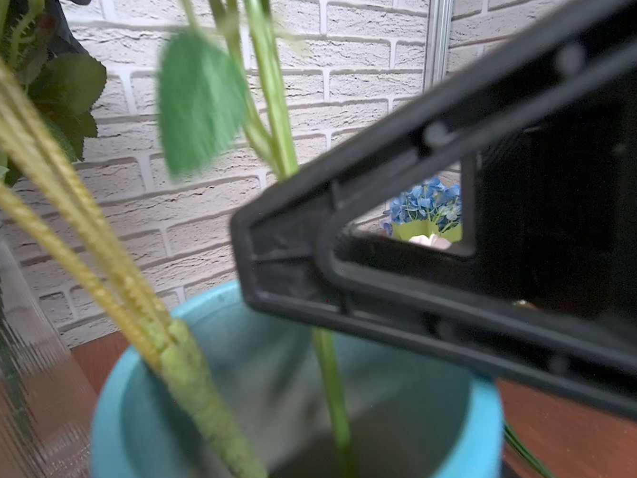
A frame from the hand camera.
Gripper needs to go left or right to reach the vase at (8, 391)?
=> left
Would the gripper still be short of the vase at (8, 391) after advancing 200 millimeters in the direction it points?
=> No
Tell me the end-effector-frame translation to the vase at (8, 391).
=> Left: 207 millimeters, then down: 81 millimeters, then forward: 92 millimeters
